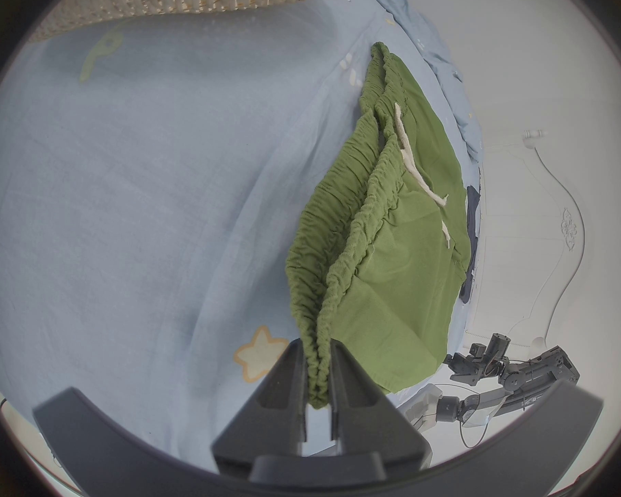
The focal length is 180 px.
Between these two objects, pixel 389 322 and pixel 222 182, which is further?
pixel 389 322

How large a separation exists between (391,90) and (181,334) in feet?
0.77

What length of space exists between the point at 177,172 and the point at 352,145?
0.331 feet

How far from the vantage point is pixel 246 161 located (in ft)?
0.27

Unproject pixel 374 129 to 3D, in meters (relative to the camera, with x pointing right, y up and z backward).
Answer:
(0.046, 0.086, -0.109)

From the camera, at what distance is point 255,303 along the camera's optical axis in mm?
92

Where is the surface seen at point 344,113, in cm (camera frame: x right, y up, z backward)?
(2.7, 10.8, -12.0)

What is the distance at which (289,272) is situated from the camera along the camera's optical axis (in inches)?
3.59

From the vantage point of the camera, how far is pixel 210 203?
0.248 feet

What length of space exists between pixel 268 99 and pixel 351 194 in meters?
0.08

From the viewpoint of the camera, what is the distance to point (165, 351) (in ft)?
0.21

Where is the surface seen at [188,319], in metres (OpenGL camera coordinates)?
(-0.058, -0.033, -0.072)

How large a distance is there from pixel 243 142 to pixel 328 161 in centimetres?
5.8

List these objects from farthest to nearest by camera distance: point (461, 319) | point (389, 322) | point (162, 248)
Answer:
point (461, 319)
point (389, 322)
point (162, 248)

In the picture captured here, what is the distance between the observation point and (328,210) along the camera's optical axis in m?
0.10

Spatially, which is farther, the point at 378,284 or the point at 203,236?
the point at 378,284

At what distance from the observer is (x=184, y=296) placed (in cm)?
7.1

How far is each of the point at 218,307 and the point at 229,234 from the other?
36 millimetres

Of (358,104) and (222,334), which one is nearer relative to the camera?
(222,334)

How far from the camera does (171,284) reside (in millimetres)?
67

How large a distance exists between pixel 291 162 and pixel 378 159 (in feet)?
0.20

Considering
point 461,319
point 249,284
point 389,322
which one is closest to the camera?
point 249,284

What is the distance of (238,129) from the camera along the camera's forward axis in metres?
0.08
